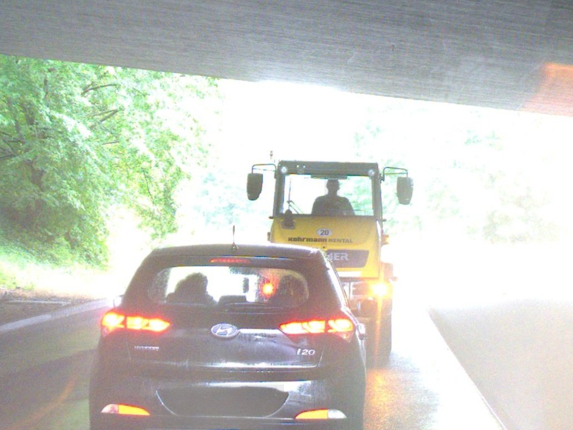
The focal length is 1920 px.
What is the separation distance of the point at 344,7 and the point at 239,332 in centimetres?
2240

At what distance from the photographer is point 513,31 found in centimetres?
3505

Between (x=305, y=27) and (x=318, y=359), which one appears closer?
(x=318, y=359)

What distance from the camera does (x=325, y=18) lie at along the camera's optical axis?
34332 mm

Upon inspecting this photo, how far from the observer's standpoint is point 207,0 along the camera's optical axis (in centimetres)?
3300

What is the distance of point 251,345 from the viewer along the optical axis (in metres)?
11.3

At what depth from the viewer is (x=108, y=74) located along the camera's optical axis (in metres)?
48.1

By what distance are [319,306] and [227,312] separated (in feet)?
1.78

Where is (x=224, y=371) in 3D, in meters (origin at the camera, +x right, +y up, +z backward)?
(-0.36, -0.91, -11.23)

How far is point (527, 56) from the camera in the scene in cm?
3812

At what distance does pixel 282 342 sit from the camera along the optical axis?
37.1ft

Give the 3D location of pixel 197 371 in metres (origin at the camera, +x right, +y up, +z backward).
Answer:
(-0.52, -0.91, -11.25)

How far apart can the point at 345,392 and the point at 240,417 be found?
0.63 meters

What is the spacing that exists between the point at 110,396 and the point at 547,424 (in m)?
4.68

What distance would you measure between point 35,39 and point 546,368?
19.2m

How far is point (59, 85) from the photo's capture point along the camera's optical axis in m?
45.2

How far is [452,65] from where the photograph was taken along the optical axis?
39.6 metres

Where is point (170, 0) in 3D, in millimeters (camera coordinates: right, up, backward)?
(-1990, 3653, -33128)

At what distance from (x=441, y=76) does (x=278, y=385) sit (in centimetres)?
3058
